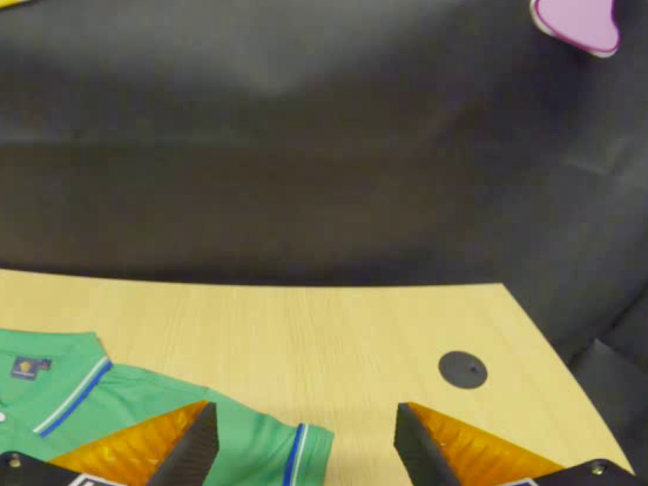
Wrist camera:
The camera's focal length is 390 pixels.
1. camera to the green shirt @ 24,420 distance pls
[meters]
0.202 meters
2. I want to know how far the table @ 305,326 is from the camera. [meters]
0.371 meters
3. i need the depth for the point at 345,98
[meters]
0.318 meters
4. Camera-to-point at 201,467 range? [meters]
0.114 meters
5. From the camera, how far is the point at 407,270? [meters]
0.469 meters
